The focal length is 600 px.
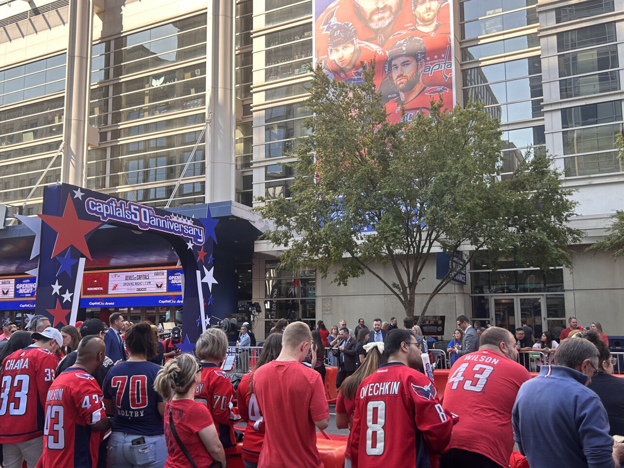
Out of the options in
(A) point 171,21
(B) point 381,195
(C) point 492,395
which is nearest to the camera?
(C) point 492,395

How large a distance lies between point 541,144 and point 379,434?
25253mm

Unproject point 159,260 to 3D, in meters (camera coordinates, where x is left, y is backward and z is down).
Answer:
(8.27, -32.76, 1.43)

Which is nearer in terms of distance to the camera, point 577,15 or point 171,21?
point 577,15

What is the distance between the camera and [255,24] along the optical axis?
35.3m

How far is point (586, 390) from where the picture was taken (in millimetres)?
3748

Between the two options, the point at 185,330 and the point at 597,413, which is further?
the point at 185,330

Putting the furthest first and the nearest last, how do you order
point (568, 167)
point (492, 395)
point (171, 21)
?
point (171, 21) > point (568, 167) > point (492, 395)

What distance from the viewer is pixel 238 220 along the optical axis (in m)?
26.6

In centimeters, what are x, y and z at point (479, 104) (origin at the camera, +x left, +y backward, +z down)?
(-559, -2017, -430)

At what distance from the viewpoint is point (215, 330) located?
5723 millimetres

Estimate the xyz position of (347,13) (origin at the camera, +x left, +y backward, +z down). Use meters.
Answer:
(-1.75, -30.11, -10.98)

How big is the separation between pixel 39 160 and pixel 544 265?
35.7 meters

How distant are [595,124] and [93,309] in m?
28.8

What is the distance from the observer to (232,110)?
32143mm

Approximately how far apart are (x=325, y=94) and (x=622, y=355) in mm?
11992

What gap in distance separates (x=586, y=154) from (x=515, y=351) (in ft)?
76.6

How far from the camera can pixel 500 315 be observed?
26.6 meters

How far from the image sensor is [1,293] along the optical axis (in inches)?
1487

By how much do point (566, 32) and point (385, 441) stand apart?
2691 centimetres

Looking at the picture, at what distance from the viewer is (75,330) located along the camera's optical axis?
820 cm

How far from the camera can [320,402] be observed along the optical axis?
457 centimetres
